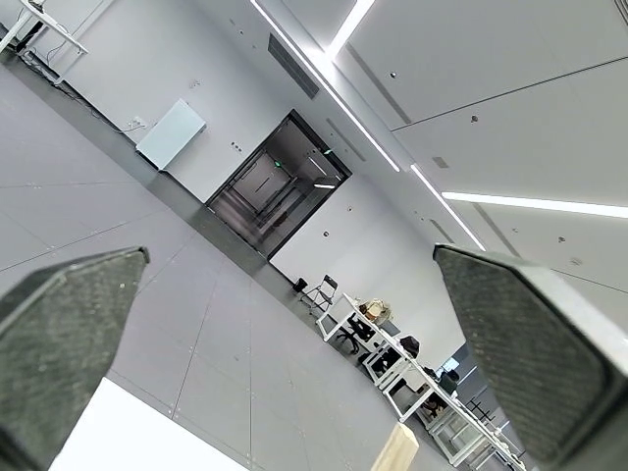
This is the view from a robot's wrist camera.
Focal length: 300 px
**Question:** How far is pixel (477, 339) from me, looking through this camera?
**Answer:** 0.078 m

**Question:** what depth is pixel (563, 379) at
**Answer:** 0.056 m

**Question:** How far off is pixel (491, 345) from whoever took this picture?
**Answer:** 0.073 m

**Question:** Which sits further from the lens, pixel (280, 453) or pixel (126, 260)?
**Answer:** Pixel (280, 453)

